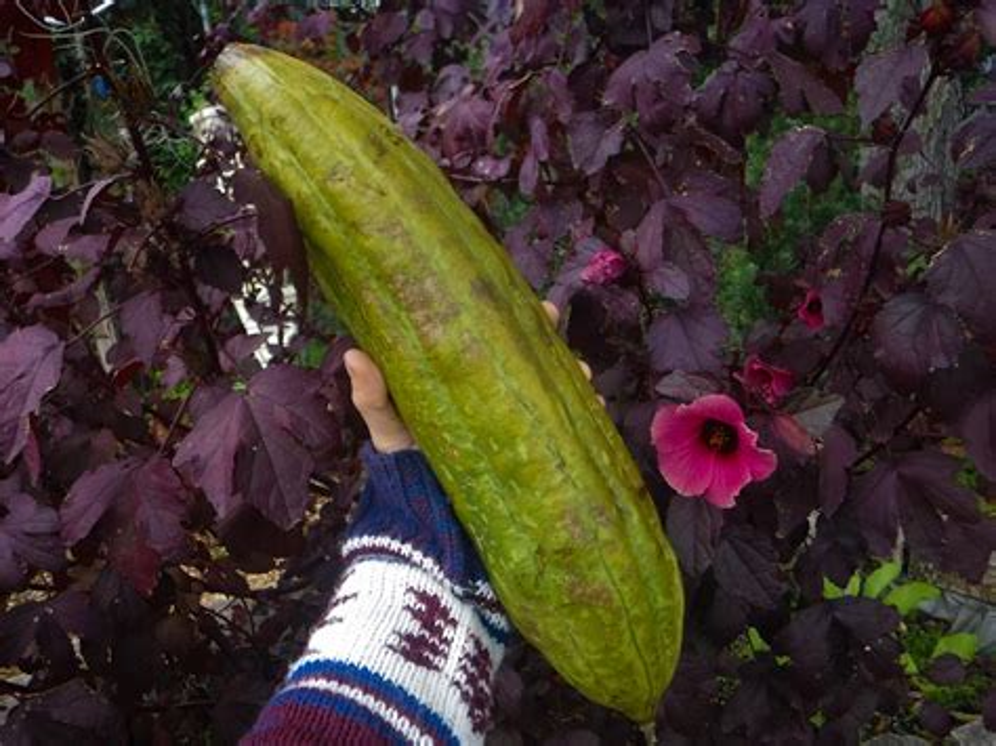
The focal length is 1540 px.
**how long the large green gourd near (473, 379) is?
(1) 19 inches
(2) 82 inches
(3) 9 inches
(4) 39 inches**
1

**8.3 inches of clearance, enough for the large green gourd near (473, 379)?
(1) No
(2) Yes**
2

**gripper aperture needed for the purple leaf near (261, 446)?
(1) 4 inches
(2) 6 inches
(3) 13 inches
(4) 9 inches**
1

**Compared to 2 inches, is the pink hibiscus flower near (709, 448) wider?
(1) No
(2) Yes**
2

